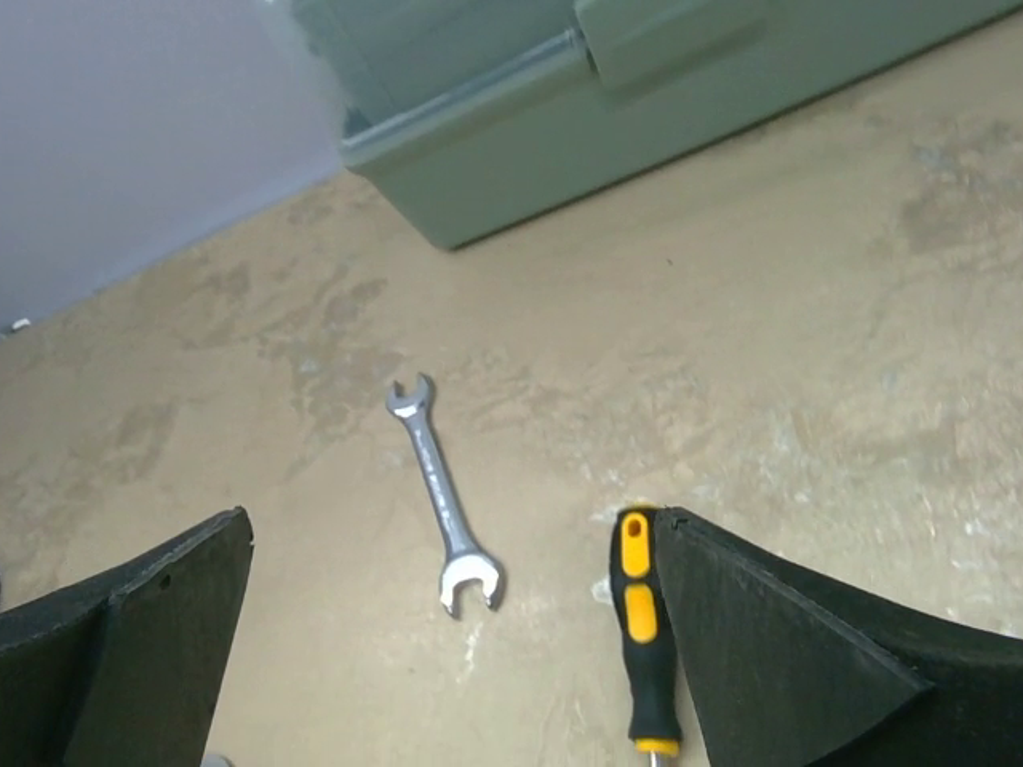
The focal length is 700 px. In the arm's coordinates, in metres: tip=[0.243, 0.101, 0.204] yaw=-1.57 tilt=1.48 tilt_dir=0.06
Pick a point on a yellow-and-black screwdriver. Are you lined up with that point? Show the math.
Yellow-and-black screwdriver: pixel (644, 622)
Going straight down, the gripper lands at: (688, 708)
Error right in the image ≈ -0.006 m
Error up in the image ≈ 0.030 m
Image right, in the arm's axes = (cos(yaw), sin(yaw)) = (cos(-1.57), sin(-1.57)) = (0.001, -1.000)
Image up, in the arm's axes = (-sin(yaw), cos(yaw)) = (1.000, 0.001)
Move = error right * image right + error up * image up = -0.006 * (0.001, -1.000) + 0.030 * (1.000, 0.001) = (0.030, 0.006) m
Target = tip + move = (0.243, 0.101) + (0.030, 0.006) = (0.273, 0.107) m
Length of the move = sqrt(0.030^2 + 0.006^2) = 0.031 m
Lined up (within 0.02 m)? 0.031 >= 0.02, so no
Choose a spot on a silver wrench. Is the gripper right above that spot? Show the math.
Silver wrench: pixel (470, 566)
Going straight down, the gripper lands at: (688, 708)
Error right in the image ≈ -0.096 m
Error up in the image ≈ 0.079 m
Image right, in the arm's axes = (cos(yaw), sin(yaw)) = (cos(-1.57), sin(-1.57)) = (0.001, -1.000)
Image up, in the arm's axes = (-sin(yaw), cos(yaw)) = (1.000, 0.001)
Move = error right * image right + error up * image up = -0.096 * (0.001, -1.000) + 0.079 * (1.000, 0.001) = (0.079, 0.096) m
Target = tip + move = (0.243, 0.101) + (0.079, 0.096) = (0.322, 0.197) m
Length of the move = sqrt(0.079^2 + 0.096^2) = 0.124 m
Lined up (within 0.02 m)? 0.124 >= 0.02, so no
